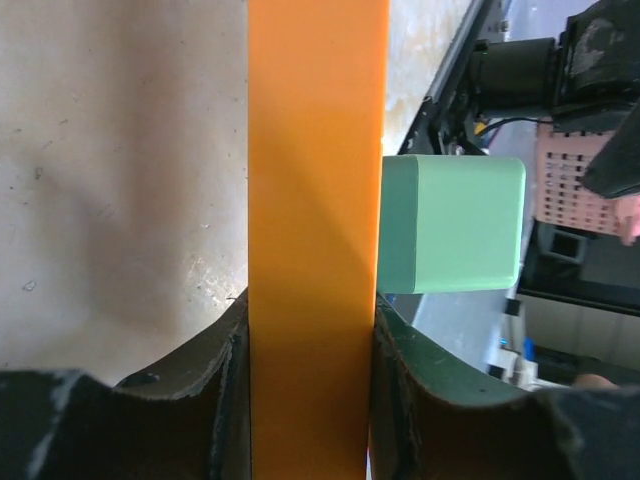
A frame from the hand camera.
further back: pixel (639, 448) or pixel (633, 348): Pixel (633, 348)
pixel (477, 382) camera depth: 0.070 m
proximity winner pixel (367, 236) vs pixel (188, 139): Pixel (367, 236)
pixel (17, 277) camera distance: 0.105 m
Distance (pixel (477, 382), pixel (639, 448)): 0.040 m
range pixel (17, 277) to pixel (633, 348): 5.191 m
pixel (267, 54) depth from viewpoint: 0.092 m
